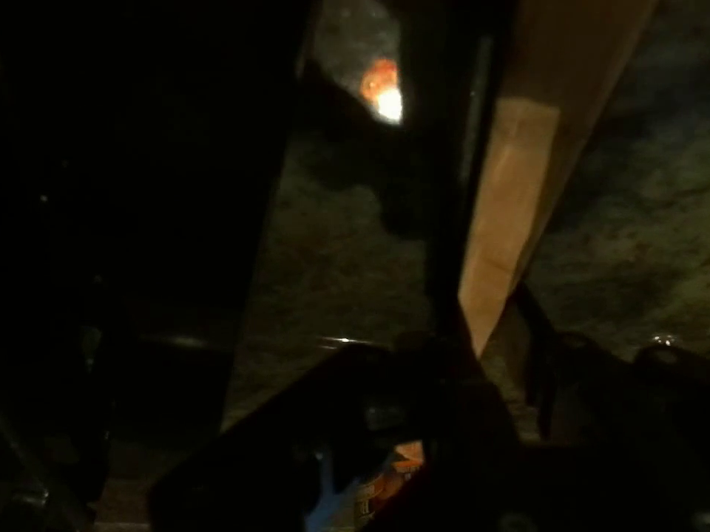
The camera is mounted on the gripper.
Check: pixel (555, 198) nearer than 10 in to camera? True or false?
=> true
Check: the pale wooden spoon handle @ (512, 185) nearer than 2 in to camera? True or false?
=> false
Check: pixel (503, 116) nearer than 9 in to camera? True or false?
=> true
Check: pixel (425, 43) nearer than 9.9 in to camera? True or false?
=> true
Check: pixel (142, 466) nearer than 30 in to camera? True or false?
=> true
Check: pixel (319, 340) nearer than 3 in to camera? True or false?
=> false
